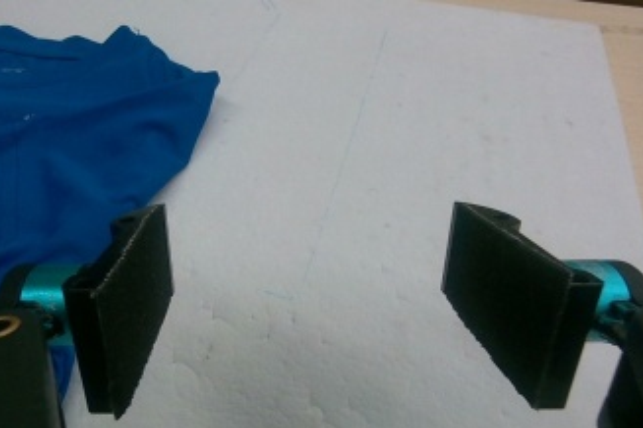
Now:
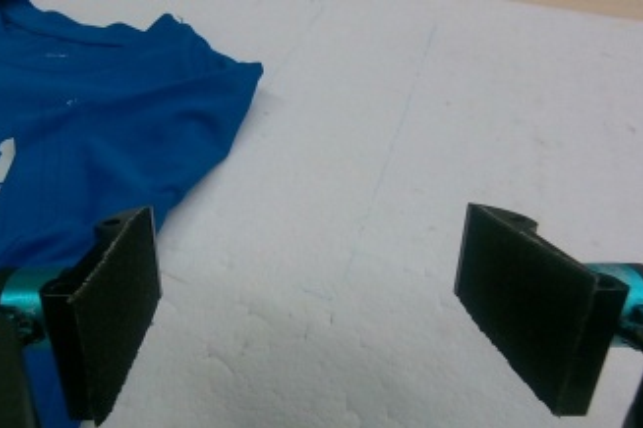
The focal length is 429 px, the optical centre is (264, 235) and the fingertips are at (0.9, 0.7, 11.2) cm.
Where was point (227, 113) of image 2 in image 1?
[186, 122]
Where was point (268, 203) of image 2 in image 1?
[229, 208]
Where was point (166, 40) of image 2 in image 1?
[123, 51]
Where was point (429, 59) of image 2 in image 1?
[381, 63]
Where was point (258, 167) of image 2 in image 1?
[218, 174]
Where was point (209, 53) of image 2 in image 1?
[166, 64]
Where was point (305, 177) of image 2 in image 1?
[265, 182]
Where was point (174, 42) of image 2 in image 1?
[131, 53]
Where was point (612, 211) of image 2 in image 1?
[554, 201]
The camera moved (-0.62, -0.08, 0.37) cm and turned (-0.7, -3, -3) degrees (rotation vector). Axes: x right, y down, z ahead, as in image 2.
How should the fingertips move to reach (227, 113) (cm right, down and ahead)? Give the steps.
Same point in image 1: (186, 122)
Lens distortion: small
With the camera's turn undone = (186, 122) rotated by (0.7, 3, 3) degrees = (215, 114)
Disparity in x = 215 - 227 = -12 px
Pixels from centre = 215 - 264 = -49 px
Depth = (focal length · move right - pixels from centre · move ahead) / disparity = (429 · (-0.62) - (-49) · 0.37) / (-12) = (-265.98 - (-18.13)) / (-12) = -247.85 / (-12) = 20.7 cm
Right of the camera = (x - centre x) · depth / focal length = (227 - 264) · 20.7 / 429 = -1.8 cm
Down from the camera = (y - centre y) · depth / focal length = (113 - 235) · 20.7 / 429 = -5.9 cm
Offset = (right, down, depth) - fingertips = (-1.8, -5.9, 20.7) - (0.9, 0.7, 11.2) = (-2.7, -6.6, 9.5) cm
If I closed now, would that point be between the fingertips? no
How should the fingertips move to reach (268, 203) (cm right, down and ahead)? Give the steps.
Same point in image 1: (229, 208)
Lens distortion: small
With the camera's turn undone = (229, 208) rotated by (0.7, 3, 3) degrees = (253, 202)
Disparity in x = 253 - 268 = -15 px
Pixels from centre = 253 - 264 = -11 px
Depth = (focal length · move right - pixels from centre · move ahead) / disparity = (429 · (-0.62) - (-11) · 0.37) / (-15) = (-265.98 - (-4.07)) / (-15) = -261.91 / (-15) = 17.5 cm
Right of the camera = (x - centre x) · depth / focal length = (268 - 264) · 17.5 / 429 = 0.2 cm
Down from the camera = (y - centre y) · depth / focal length = (203 - 235) · 17.5 / 429 = -1.3 cm
Offset = (right, down, depth) - fingertips = (0.2, -1.3, 17.5) - (0.9, 0.7, 11.2) = (-0.7, -2.0, 6.3) cm
If I closed now, would that point be between the fingertips? no
